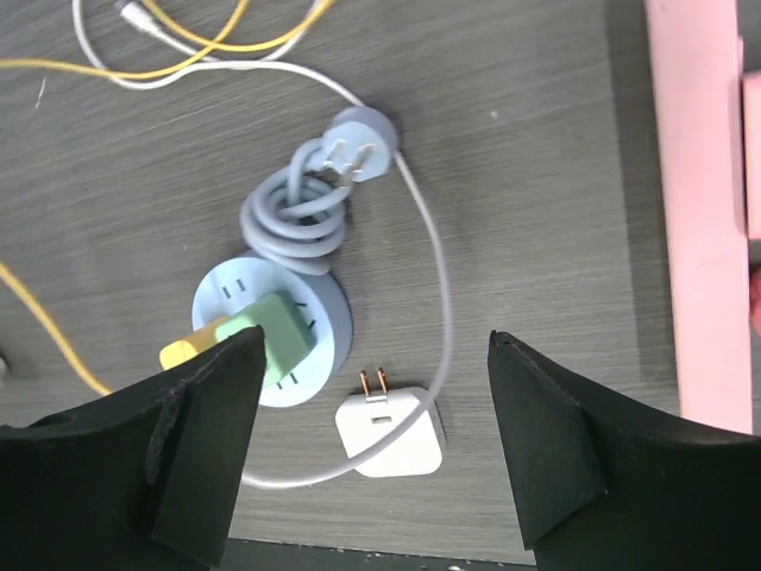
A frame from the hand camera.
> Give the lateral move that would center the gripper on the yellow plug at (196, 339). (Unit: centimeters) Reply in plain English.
The side-to-side move that centers the gripper on the yellow plug at (196, 339) is 9.8 centimeters left.
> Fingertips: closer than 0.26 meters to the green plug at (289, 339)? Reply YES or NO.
YES
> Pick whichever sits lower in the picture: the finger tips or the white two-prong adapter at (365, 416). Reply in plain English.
In the picture, the white two-prong adapter at (365, 416) appears lower than the finger tips.
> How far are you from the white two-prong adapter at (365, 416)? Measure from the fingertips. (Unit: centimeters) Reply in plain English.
The white two-prong adapter at (365, 416) sits 16.3 centimeters from the gripper's fingertips.
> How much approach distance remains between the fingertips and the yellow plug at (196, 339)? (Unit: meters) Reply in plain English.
Looking down the gripper's axis, the fingertips are behind the yellow plug at (196, 339) by 0.056 meters.
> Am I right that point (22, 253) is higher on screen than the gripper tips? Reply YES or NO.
YES.
